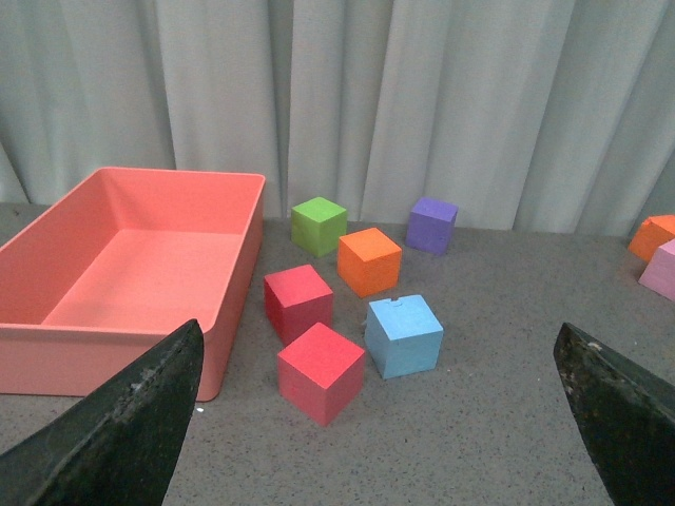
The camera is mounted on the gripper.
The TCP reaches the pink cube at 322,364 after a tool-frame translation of 0.9 in to the left, 8.1 in down and 8.0 in forward.
